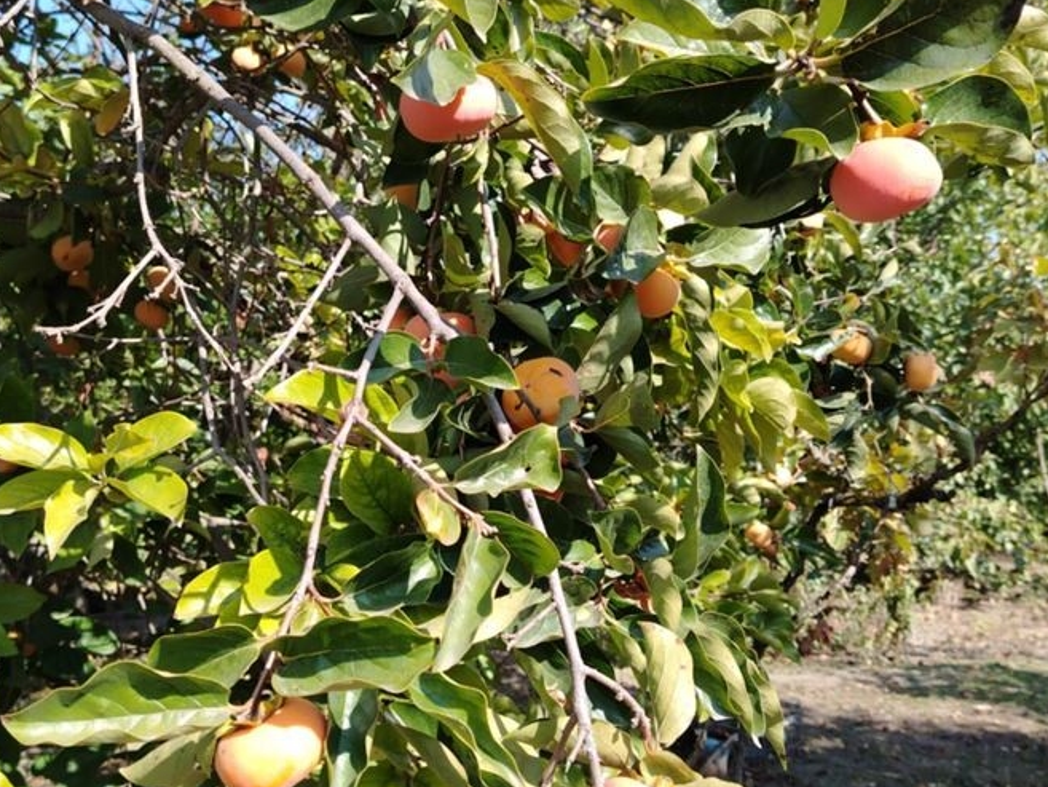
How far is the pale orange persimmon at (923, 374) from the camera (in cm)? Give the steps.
Edge pixels: (923, 351), (923, 393)
True span ≈ 10.3 cm
Span in the image = 393 − 351 = 42 px
Focal length ≈ 960 px
Depth = focal length × true span ÷ span in the image = 960 × 10.3 ÷ 42 = 235.4 cm
